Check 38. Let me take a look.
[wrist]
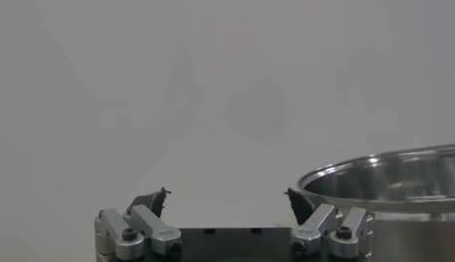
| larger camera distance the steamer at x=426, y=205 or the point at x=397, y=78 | the point at x=397, y=78 |
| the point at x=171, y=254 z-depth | 0.16 m |
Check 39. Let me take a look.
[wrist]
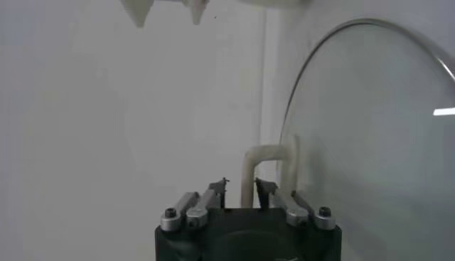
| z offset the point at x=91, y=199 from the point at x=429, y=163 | 0.43 m |
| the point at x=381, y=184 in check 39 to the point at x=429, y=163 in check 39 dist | 0.03 m |
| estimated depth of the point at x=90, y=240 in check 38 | 0.66 m |
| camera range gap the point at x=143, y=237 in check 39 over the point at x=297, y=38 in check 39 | 0.25 m |
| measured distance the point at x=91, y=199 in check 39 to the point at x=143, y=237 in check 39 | 0.15 m |
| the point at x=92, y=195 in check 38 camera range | 0.65 m |
